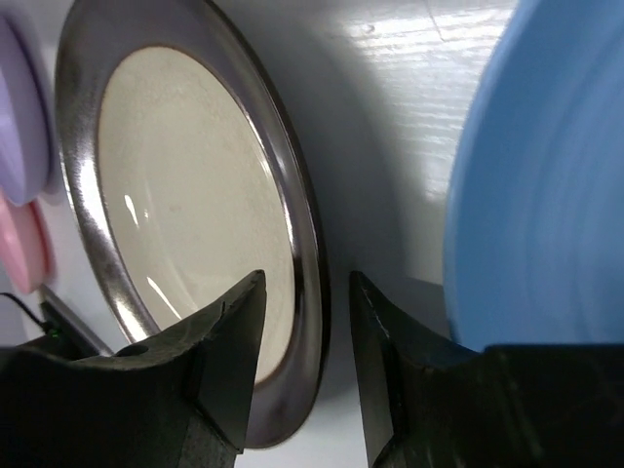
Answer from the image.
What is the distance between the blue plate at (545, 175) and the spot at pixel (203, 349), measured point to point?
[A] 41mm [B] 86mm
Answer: B
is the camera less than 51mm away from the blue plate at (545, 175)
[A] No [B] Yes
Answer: A
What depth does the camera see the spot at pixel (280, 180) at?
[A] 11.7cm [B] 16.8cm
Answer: A
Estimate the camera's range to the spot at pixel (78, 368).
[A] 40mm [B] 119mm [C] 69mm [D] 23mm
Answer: A
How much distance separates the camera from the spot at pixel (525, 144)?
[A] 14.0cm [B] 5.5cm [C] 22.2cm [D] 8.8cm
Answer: D
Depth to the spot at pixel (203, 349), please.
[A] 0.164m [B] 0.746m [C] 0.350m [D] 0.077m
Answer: D
